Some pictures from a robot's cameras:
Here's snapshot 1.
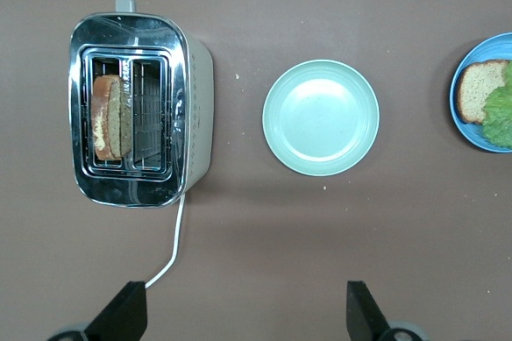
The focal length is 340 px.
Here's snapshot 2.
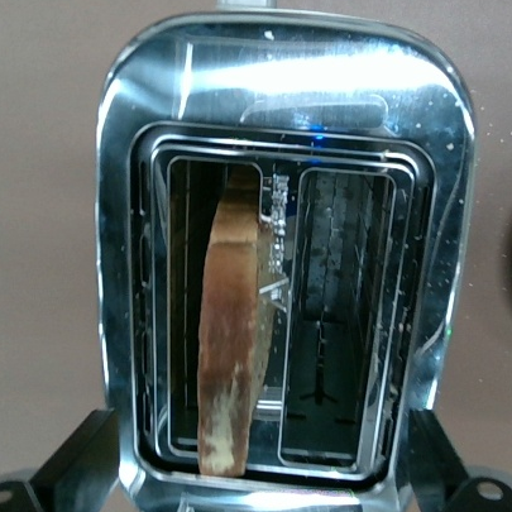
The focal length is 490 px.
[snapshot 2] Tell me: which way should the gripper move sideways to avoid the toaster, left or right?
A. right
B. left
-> B
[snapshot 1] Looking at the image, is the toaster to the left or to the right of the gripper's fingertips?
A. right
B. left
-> B
